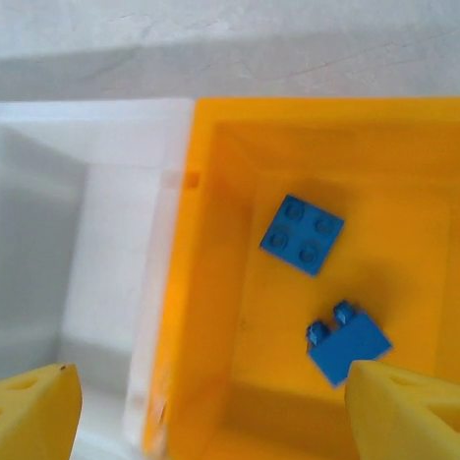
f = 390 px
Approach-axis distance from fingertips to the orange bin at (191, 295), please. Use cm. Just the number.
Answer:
5.7
